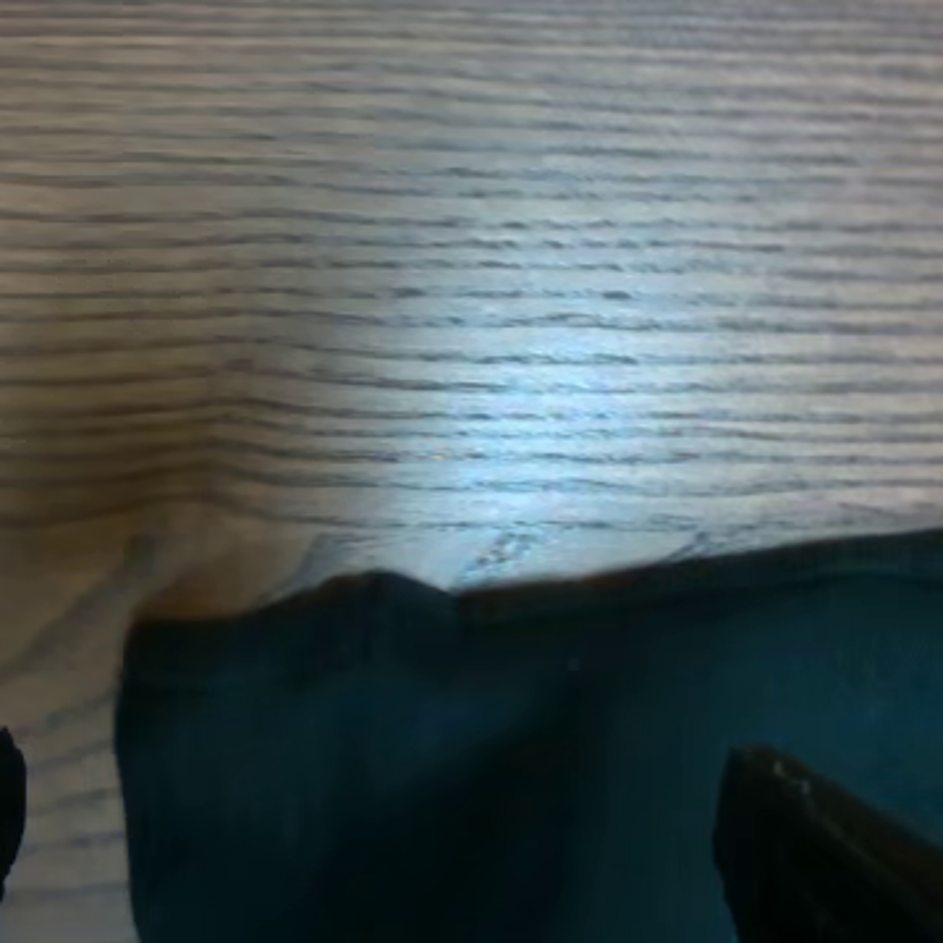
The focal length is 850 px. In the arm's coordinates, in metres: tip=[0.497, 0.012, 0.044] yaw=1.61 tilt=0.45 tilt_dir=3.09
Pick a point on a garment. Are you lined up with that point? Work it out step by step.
Garment: pixel (423, 758)
Going straight down, the gripper lands at: (359, 671)
Gap right in the picture ≈ 0.011 m
Gap up in the picture ≈ -0.015 m
Picture right, in the arm's axes = (cos(yaw), sin(yaw)) = (cos(1.61), sin(1.61)) = (-0.039, 0.999)
Picture up, in the arm's axes = (-sin(yaw), cos(yaw)) = (-0.999, -0.039)
Move = gap right · picture right + gap up · picture up = 0.011 · (-0.039, 0.999) + (-0.015) · (-0.999, -0.039) = (0.015, 0.012) m
New position = tip + move = (0.497, 0.012) + (0.015, 0.012) = (0.512, 0.024) m
Length of the move = √(0.015² + 0.012²) = 0.019 m
Lined up (within 0.02 m)? 0.019 < 0.02, so yes
